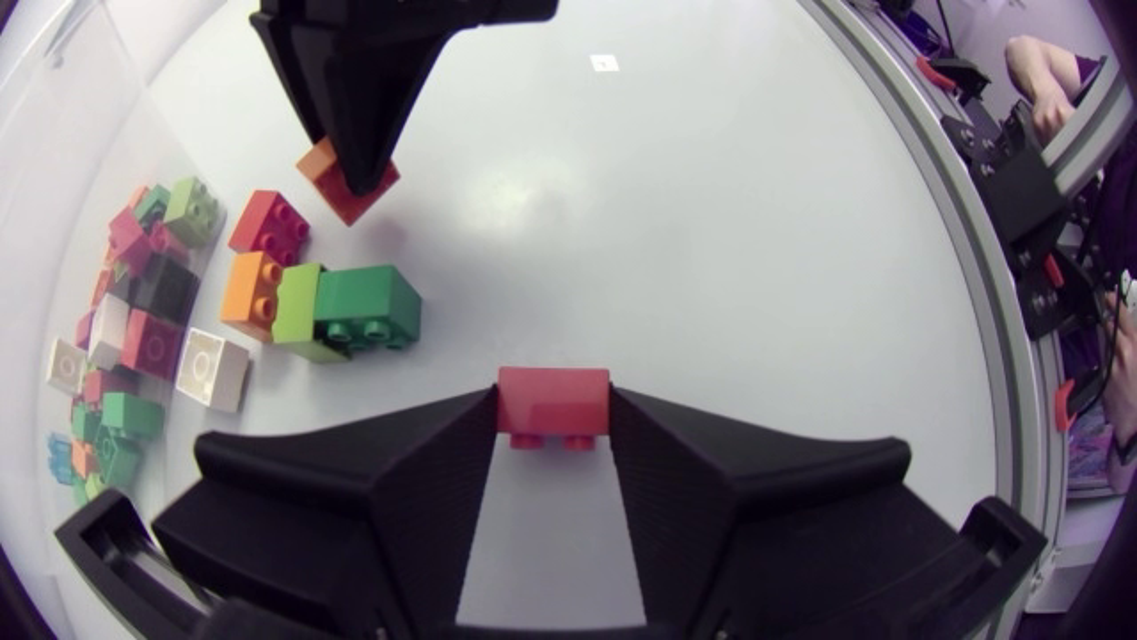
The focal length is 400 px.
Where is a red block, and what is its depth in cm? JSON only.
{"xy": [269, 224], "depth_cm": 15.0}
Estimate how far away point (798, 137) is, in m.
0.19
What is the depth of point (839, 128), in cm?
19.7
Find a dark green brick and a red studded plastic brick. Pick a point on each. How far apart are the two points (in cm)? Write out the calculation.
Dark green brick: pixel (370, 306), depth ≈ 12.7 cm
Red studded plastic brick: pixel (553, 408), depth ≈ 10.4 cm
Offset across the image ≈ 6.7 cm
Depth offset = 12.7 − 10.4 = 2.3 cm
Total distance = √(offset across the image² + depth offset²) = √(6.7² + 2.3²) = 7.1 cm
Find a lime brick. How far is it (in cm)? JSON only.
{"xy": [299, 306], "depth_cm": 12.8}
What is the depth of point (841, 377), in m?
0.14
